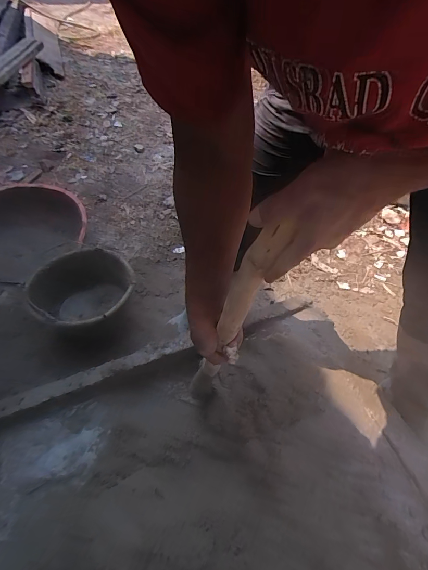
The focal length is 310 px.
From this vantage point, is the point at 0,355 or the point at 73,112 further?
the point at 73,112

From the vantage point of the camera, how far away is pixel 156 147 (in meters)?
1.75

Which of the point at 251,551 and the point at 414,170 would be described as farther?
the point at 251,551

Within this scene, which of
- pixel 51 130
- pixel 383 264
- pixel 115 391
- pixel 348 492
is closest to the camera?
pixel 348 492

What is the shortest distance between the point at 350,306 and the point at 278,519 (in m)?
0.72

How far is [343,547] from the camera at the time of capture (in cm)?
65.1

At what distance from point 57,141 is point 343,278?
5.505ft

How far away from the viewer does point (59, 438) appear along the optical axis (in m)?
0.76

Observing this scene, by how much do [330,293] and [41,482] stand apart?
40.96 inches

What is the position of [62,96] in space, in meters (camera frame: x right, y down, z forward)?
(-1.012, -1.259, 2.086)

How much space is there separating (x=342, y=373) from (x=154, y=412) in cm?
51.7

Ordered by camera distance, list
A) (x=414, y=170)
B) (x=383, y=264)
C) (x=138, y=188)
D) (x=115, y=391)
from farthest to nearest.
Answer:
1. (x=138, y=188)
2. (x=383, y=264)
3. (x=115, y=391)
4. (x=414, y=170)

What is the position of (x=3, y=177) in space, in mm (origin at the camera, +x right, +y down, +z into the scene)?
(-1009, -515, 1498)

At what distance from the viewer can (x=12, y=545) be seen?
627 millimetres

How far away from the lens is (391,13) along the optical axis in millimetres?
152

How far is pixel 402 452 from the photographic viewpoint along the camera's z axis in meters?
0.74

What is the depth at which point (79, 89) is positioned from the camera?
86.35 inches

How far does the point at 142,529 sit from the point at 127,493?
80 millimetres

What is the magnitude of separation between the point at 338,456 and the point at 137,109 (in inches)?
84.26

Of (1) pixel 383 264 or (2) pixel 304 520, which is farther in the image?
(1) pixel 383 264

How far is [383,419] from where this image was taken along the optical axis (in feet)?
2.57

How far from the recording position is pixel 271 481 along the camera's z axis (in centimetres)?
71.3

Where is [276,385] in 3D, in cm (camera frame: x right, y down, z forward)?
(15.7, 25.3, 78.4)
